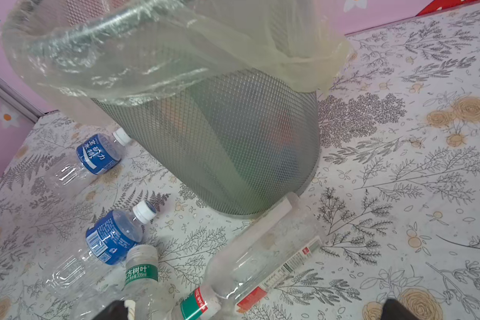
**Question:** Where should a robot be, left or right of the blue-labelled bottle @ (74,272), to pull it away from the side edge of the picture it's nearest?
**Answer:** right

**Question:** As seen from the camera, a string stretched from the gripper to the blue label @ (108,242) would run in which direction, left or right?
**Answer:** left

